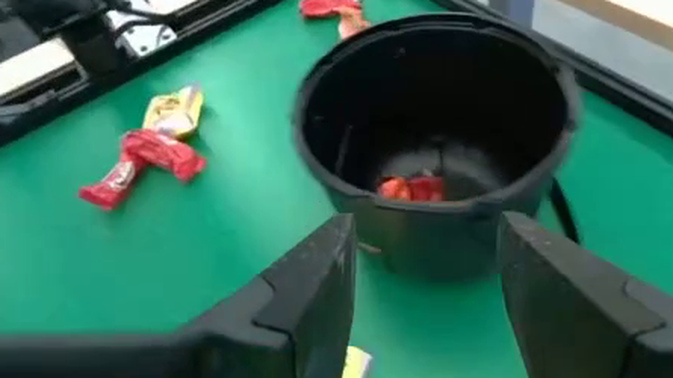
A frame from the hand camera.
[request] Tell me the depth offset from pixel (543, 49) to pixel (88, 204). Roughly is fine. Write numbers in words.
[reply] Nineteen centimetres
[request] Tell me the depth offset from pixel (613, 298) to pixel (428, 213). Roughly is fine. Write numbers in words.
[reply] Nineteen centimetres
[request] Tell me the depth offset from pixel (620, 285) to pixel (239, 18). Roughly is fine. Write numbers in words.
[reply] Fifty-seven centimetres
[request] camera to pixel (232, 15) distance pls
Roughly is fine. Write numbers in words.
[reply] Sixty-three centimetres
[request] How long would a straight line from pixel (620, 285) to pixel (428, 213) be? Roughly is fine. Write numbers in words.
[reply] Eighteen centimetres
